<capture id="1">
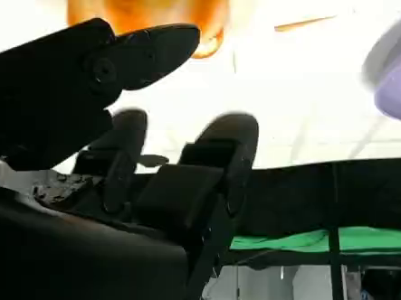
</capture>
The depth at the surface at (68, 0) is 23.0 cm.
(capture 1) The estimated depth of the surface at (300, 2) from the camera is 24.0 cm.
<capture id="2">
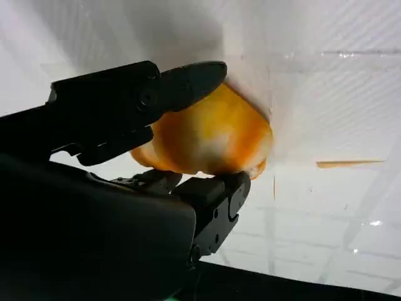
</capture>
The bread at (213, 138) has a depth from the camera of 13.9 cm.
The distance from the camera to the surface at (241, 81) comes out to 14.8 cm.
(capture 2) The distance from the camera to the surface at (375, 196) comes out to 20.5 cm.
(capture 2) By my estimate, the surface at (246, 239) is 36.1 cm from the camera.
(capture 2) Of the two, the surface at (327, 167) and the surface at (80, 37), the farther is the surface at (327, 167).
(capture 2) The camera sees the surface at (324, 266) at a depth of 37.3 cm.
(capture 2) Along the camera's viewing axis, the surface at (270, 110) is 15.9 cm out.
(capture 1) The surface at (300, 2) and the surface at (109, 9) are 12.5 cm apart.
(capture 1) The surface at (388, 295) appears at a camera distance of 292.5 cm.
